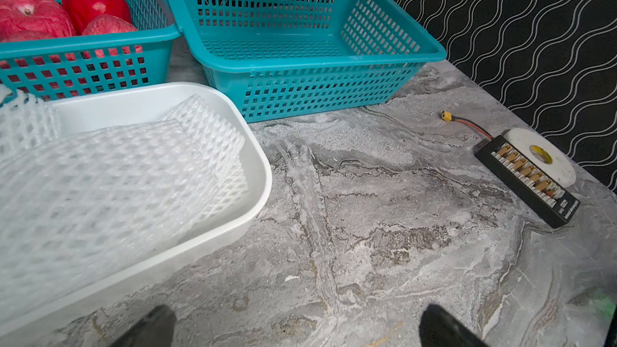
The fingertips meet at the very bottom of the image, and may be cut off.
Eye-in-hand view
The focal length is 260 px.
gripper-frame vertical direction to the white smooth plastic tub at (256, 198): Down.
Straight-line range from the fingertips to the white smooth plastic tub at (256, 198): 14 cm.
